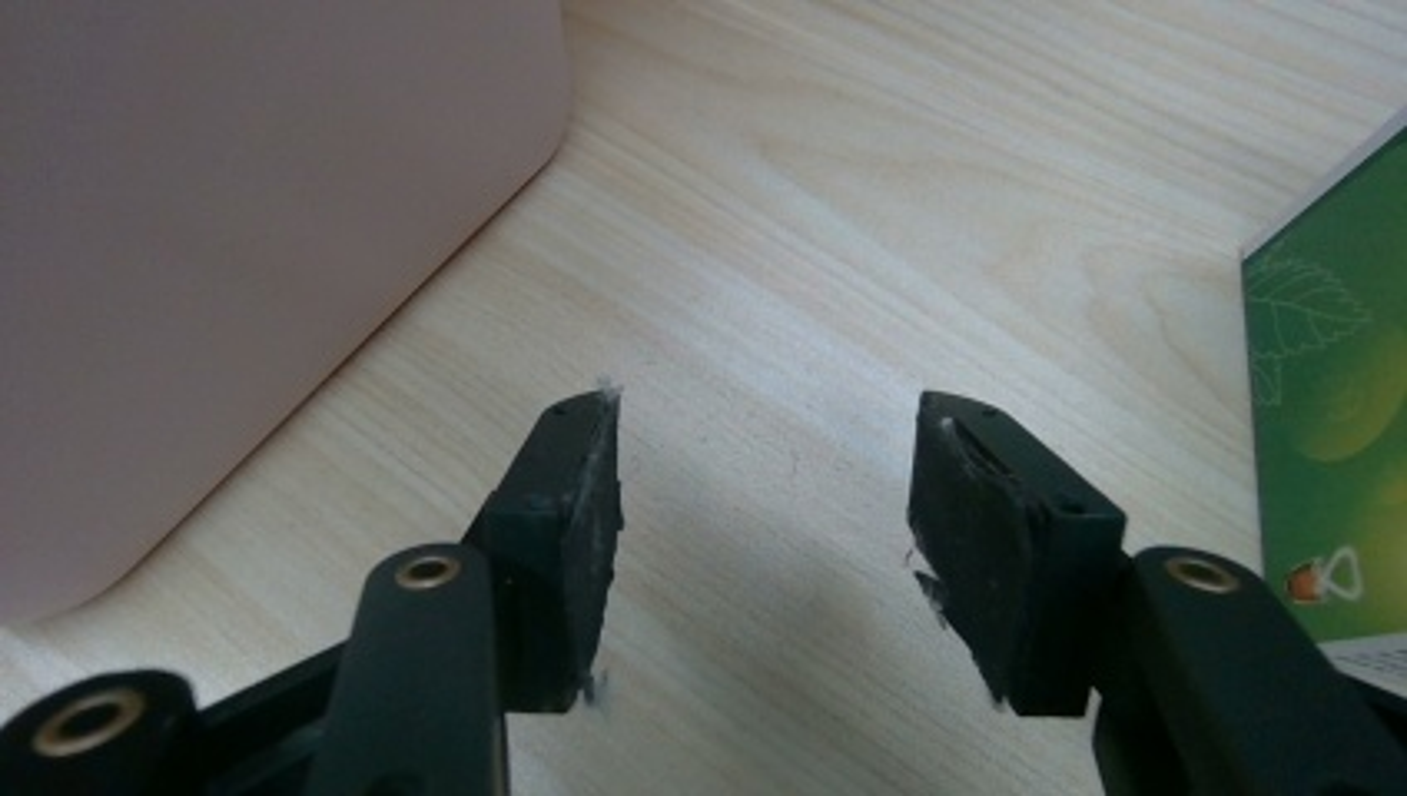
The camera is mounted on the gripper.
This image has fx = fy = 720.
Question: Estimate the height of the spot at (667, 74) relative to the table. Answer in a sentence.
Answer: It's 0 millimetres up.

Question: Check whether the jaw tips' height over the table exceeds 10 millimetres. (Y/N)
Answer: Y

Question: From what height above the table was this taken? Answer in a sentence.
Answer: The camera is at 125 millimetres.

